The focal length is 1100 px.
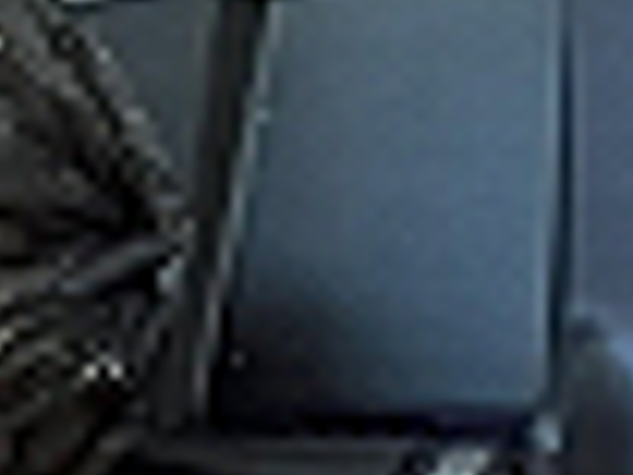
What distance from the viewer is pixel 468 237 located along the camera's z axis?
1.808ft

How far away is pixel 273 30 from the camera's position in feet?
2.243

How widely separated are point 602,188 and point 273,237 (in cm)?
21.3

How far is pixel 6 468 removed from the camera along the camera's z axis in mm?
407

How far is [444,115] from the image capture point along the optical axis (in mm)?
586

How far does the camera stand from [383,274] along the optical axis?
22.56 inches

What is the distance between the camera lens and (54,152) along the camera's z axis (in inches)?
15.39

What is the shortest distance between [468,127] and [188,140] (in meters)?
0.162

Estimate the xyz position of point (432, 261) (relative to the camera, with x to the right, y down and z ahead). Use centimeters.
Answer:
(6.0, 1.2, 55.9)

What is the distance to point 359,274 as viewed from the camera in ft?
1.909

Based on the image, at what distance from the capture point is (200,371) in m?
0.600

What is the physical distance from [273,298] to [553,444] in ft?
0.721

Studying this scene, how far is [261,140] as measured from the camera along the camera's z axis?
0.648 metres

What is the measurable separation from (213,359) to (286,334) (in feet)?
0.145

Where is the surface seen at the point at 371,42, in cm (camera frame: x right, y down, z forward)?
(3.2, -11.3, 62.9)

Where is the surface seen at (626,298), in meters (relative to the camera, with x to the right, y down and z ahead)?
(0.128, 0.025, 0.446)
